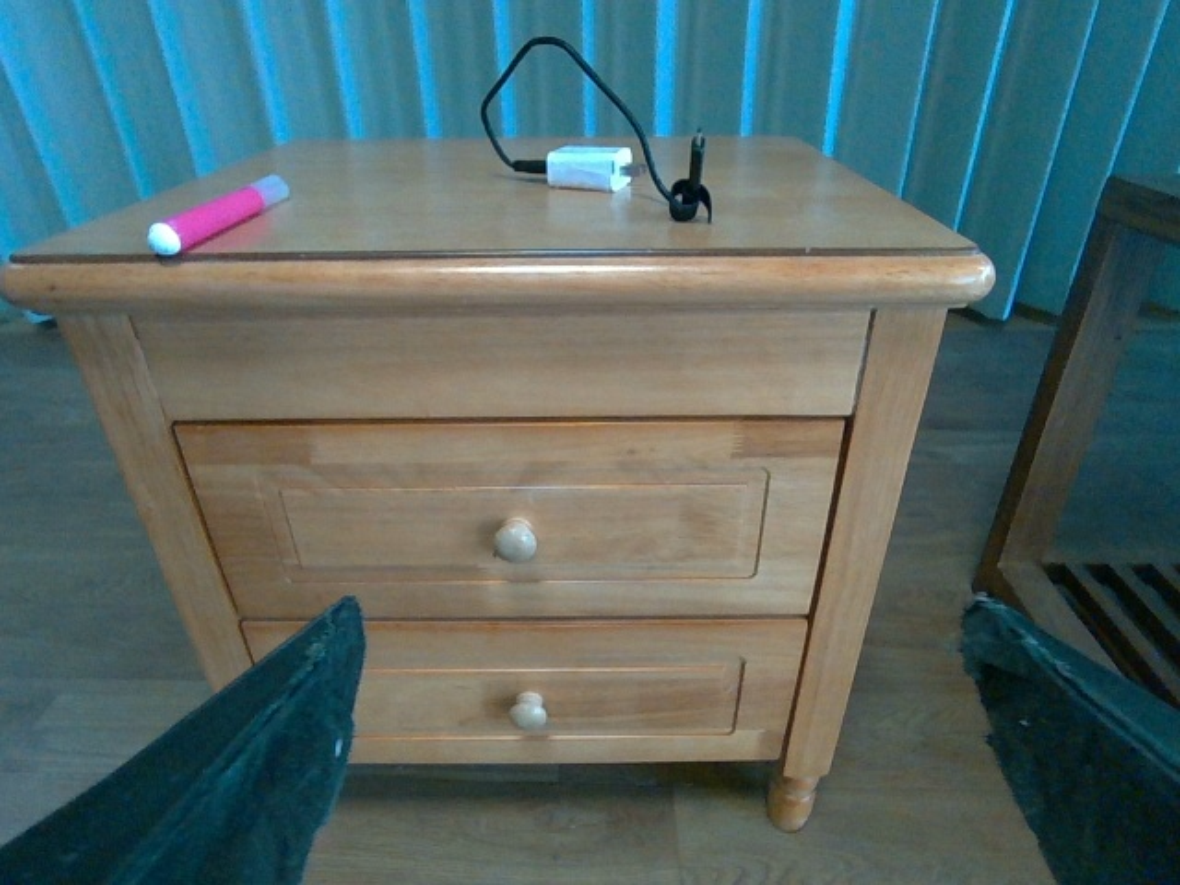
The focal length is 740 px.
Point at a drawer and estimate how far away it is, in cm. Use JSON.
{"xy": [649, 517], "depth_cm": 43.3}
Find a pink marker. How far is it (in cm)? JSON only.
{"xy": [174, 235], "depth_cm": 34.1}
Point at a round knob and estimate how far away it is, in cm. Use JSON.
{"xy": [513, 539], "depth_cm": 42.4}
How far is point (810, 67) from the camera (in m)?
1.32
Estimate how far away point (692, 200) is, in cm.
39.1
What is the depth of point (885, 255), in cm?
34.6
